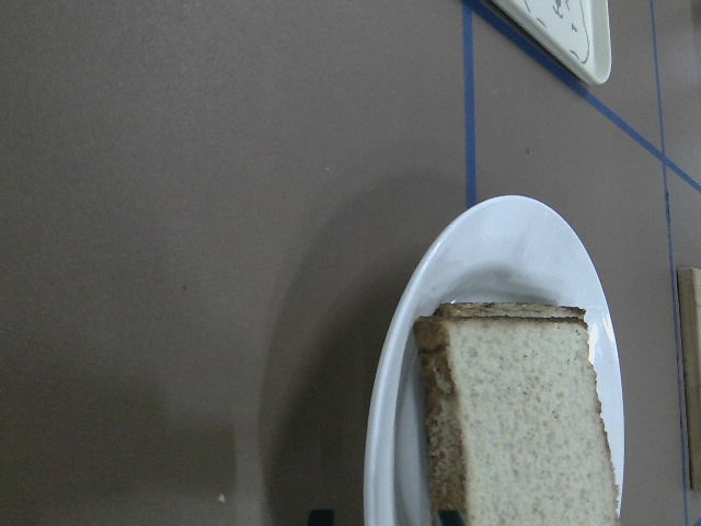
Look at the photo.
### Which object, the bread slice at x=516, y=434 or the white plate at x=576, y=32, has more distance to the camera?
the white plate

